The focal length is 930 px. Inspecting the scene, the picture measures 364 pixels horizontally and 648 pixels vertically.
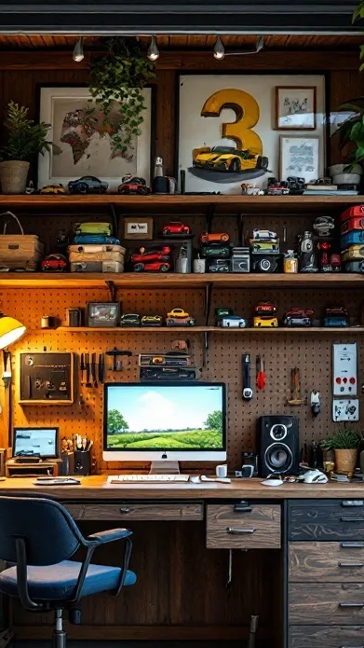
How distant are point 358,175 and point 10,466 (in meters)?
2.30

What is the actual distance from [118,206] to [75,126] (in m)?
0.53

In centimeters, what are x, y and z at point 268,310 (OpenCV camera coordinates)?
(45, -7, 482)

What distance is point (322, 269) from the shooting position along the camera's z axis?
4767 mm

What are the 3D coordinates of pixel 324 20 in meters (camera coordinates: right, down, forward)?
(0.64, -1.36, 4.26)

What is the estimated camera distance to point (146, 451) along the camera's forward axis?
4749 millimetres

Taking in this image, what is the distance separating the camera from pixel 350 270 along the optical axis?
4662mm

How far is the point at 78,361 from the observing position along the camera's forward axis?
16.3 ft

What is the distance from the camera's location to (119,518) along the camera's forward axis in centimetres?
428

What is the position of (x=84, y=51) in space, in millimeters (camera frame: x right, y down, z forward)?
(-521, -1447, 5021)

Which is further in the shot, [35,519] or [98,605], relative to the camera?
[98,605]

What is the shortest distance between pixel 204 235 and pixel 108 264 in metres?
0.52

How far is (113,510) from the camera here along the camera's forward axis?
430cm

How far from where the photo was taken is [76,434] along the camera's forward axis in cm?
495

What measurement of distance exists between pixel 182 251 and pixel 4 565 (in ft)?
6.04

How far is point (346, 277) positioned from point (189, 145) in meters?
1.12

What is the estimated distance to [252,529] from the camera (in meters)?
4.28

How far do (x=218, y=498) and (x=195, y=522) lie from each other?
60cm

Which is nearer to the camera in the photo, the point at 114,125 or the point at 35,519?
the point at 35,519

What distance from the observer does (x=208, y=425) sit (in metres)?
4.77
